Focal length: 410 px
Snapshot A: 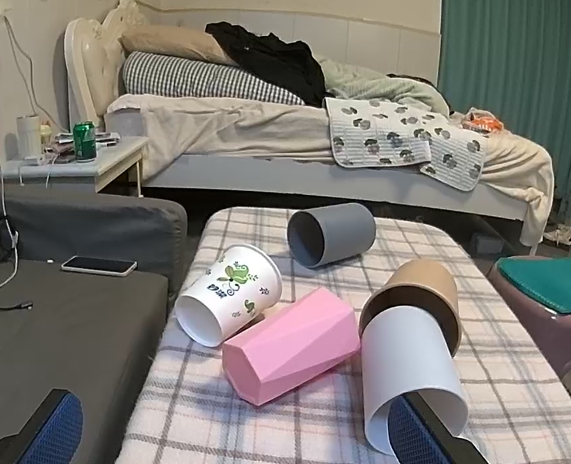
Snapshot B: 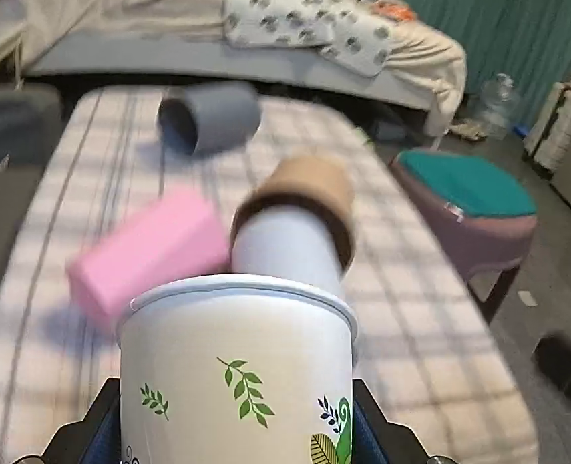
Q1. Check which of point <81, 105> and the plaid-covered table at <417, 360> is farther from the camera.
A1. point <81, 105>

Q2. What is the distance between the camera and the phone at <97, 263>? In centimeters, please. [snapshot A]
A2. 84 centimetres

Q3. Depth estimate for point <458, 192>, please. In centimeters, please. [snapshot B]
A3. 63 centimetres

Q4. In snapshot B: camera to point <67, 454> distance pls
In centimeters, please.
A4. 7 centimetres

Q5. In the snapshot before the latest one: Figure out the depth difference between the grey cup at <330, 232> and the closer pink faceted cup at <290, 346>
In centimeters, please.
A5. 20 centimetres

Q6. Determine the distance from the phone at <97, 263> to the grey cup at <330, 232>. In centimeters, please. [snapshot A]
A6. 59 centimetres

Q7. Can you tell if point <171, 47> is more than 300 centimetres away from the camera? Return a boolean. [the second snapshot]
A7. false

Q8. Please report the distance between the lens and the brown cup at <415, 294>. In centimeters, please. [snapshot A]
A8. 32 centimetres

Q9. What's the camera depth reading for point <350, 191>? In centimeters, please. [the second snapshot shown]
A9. 32 centimetres

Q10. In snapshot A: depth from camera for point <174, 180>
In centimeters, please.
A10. 158 centimetres

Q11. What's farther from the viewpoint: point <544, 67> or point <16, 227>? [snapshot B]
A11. point <544, 67>

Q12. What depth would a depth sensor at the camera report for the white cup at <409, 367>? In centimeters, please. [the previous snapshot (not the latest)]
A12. 24 centimetres

